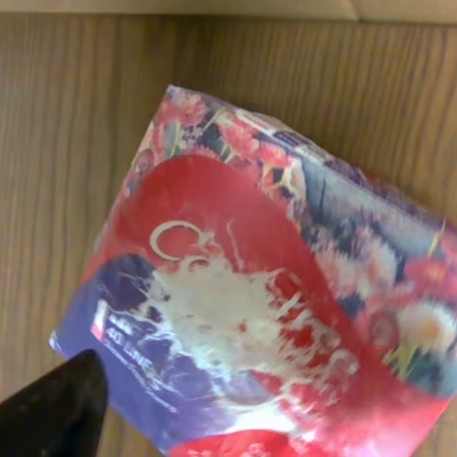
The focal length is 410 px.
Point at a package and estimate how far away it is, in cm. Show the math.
Pixel: (287, 309)
Edge pixels: (107, 221), (440, 413)
Span in pixels = √((440 − 107)² + (413 − 221)²) = 384 px
True span ≈ 12.5 cm
Depth = focal length × true span ÷ span in pixels = 410 × 12.5 ÷ 384 = 13.3 cm
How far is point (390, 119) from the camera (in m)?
0.167
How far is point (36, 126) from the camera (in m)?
0.238
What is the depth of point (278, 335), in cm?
12.4
